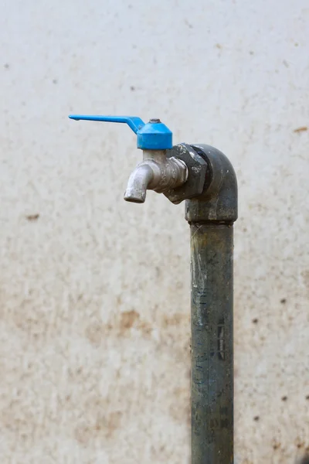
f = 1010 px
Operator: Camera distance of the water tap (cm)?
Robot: about 77.9 cm
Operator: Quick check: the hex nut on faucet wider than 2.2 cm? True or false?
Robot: true
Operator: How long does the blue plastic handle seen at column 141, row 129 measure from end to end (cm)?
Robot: about 8.1 cm
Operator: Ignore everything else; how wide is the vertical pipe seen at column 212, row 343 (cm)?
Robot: about 3.1 cm
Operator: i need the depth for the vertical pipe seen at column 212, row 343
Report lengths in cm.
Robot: about 83.0 cm
